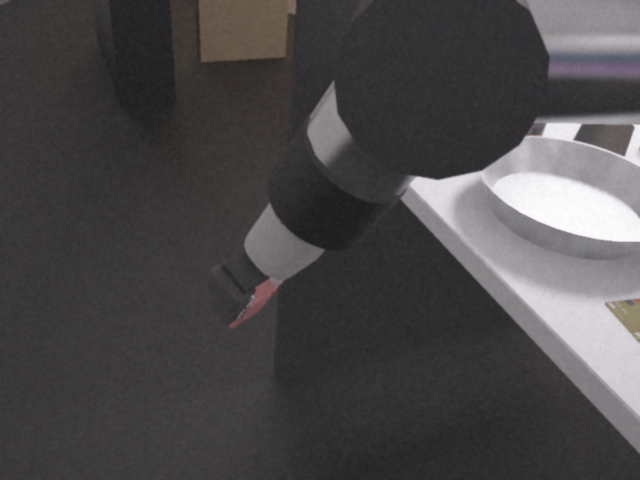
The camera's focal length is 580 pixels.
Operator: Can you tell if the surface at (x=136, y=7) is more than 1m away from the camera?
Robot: Yep.
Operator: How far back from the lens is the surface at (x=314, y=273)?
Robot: 1.33m.
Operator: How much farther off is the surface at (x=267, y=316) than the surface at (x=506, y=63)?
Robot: 1.45m.
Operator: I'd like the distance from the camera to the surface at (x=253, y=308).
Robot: 0.42m.
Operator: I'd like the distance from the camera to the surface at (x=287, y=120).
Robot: 2.71m.
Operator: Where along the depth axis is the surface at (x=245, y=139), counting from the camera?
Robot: 2.52m.
